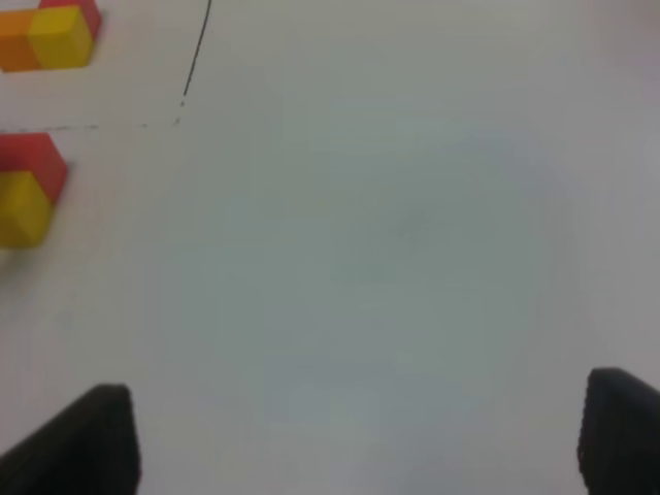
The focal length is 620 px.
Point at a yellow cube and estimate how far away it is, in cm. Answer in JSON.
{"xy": [58, 35], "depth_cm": 52.6}
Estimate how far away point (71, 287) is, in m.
0.42
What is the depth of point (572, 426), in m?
0.34
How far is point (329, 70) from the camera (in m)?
0.54
